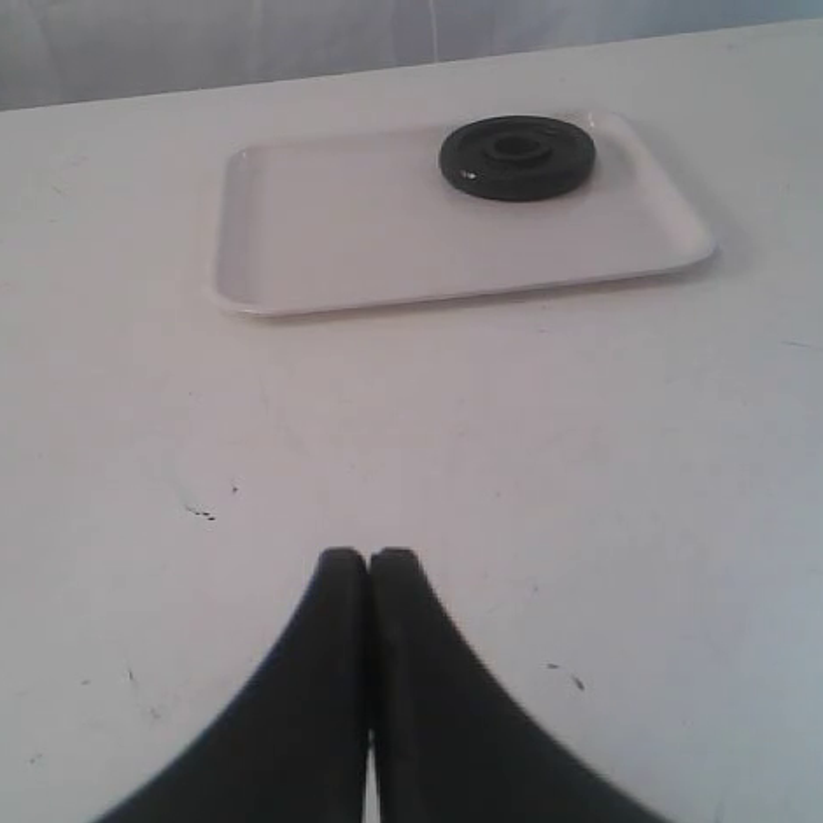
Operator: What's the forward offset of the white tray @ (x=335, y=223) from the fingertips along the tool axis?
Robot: approximately 39.1 centimeters
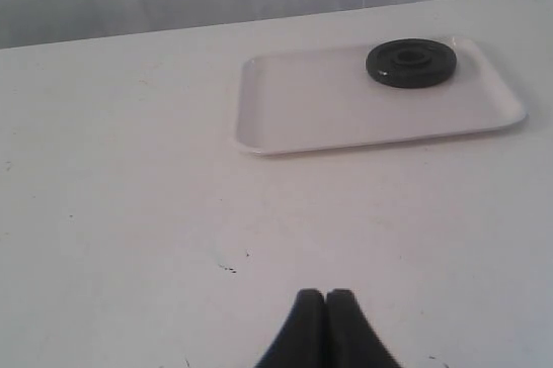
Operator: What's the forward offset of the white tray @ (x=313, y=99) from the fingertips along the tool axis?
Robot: approximately 39.2 centimeters
